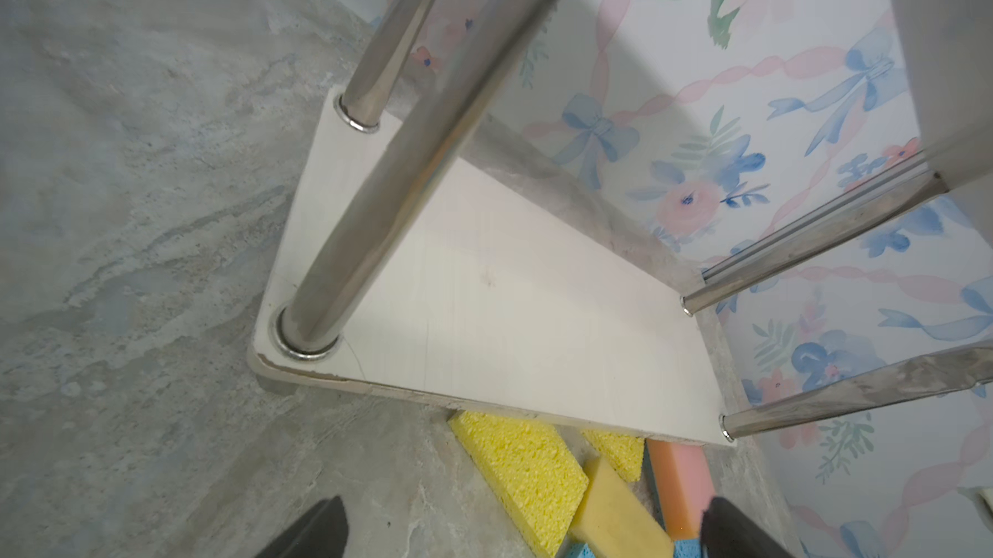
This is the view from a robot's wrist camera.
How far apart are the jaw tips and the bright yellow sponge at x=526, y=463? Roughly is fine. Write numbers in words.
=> twenty-one centimetres
